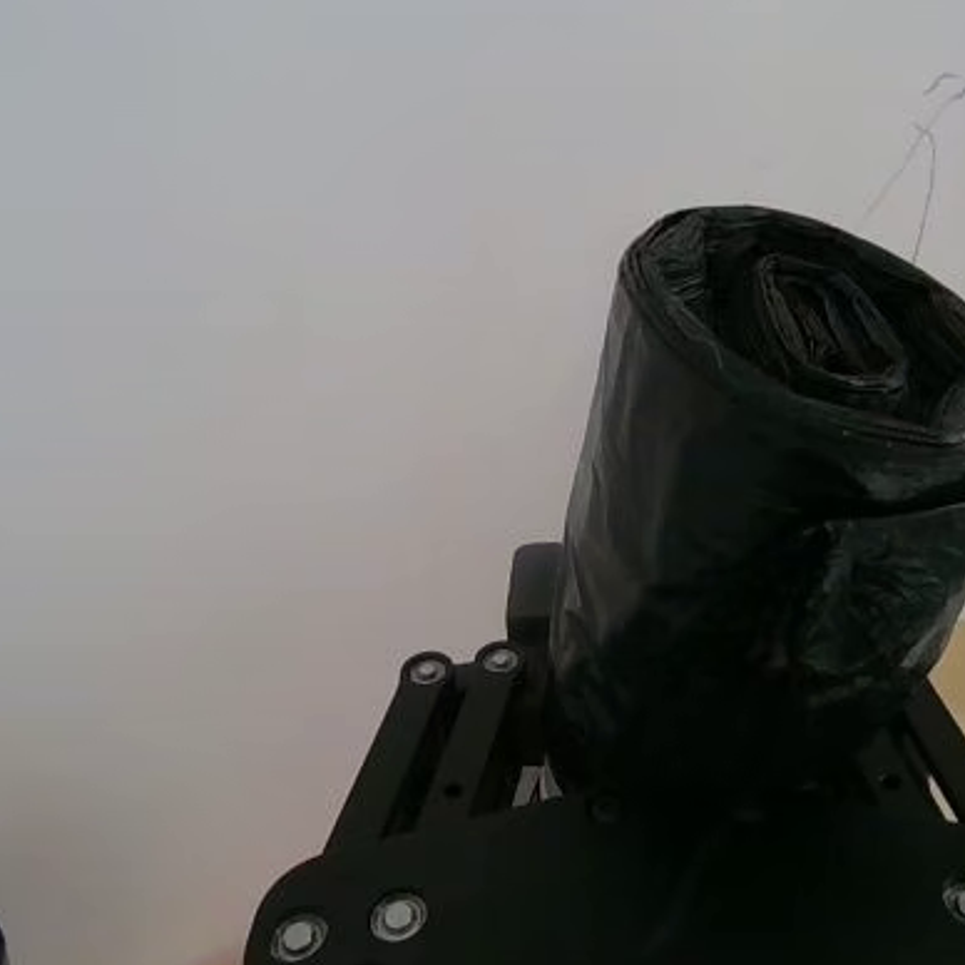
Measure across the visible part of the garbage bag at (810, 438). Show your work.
Physical span ≈ 7.2 cm
Opposite edges: (734, 796), (854, 237)
Span in the image = √((854 - 734)² + (796 - 237)²) = 572 px
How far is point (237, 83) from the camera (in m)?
0.29
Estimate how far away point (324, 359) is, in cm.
33.4
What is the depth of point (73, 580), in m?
0.29
